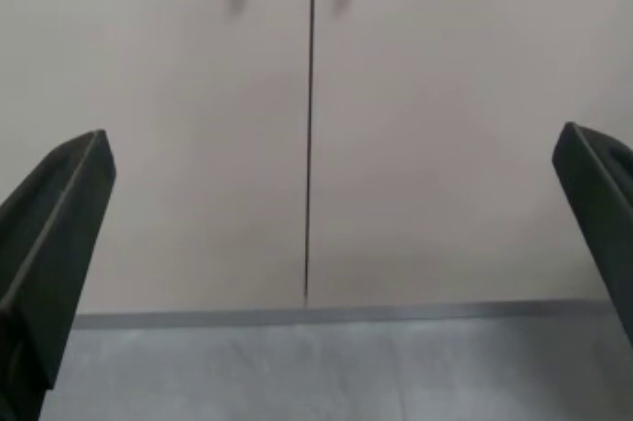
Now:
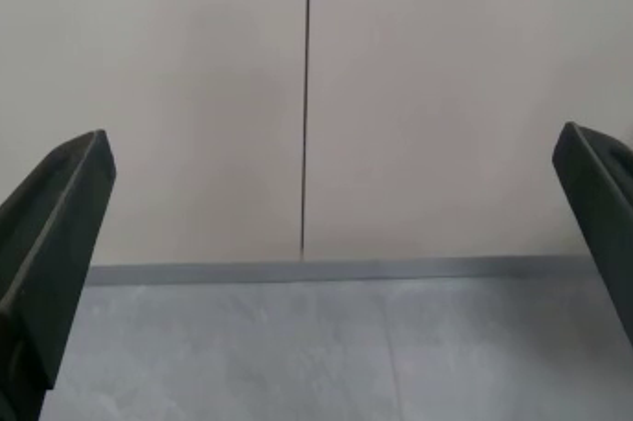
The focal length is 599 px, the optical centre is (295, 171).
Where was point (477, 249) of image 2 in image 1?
[495, 294]
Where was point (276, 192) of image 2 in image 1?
[277, 240]
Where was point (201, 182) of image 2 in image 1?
[195, 232]
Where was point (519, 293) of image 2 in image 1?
[539, 337]
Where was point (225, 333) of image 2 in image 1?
[223, 384]
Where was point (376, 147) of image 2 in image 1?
[386, 195]
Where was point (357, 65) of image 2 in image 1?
[367, 109]
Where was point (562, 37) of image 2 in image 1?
[595, 78]
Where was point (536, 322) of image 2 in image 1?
[557, 370]
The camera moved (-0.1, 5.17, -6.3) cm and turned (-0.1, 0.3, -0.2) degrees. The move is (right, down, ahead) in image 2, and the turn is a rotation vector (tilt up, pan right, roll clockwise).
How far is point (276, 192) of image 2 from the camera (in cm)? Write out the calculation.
Same point in image 1: (277, 240)
Lens distortion: small
With the camera's turn undone = (277, 240) rotated by (0.1, -0.3, 0.2) degrees = (274, 239)
Shift in y = 239 - 192 = 47 px
Pixels from centre = 239 - 171 = 68 px
Depth = (focal length * move down - pixels from centre * move ahead) / shift = (599 * 5.17 - 68 * (-6.3)) / 47 = (3096.83 - (-428.4)) / 47 = 3525.23 / 47 = 75.0 cm
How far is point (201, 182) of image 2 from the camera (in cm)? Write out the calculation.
Same point in image 1: (195, 232)
Lens distortion: small
With the camera's turn undone = (195, 232) rotated by (0.1, -0.3, 0.2) degrees = (192, 231)
Shift in y = 231 - 182 = 49 px
Pixels from centre = 231 - 171 = 60 px
Depth = (focal length * move down - pixels from centre * move ahead) / shift = (599 * 5.17 - 60 * (-6.3)) / 49 = (3096.83 - (-378)) / 49 = 3474.83 / 49 = 70.9 cm
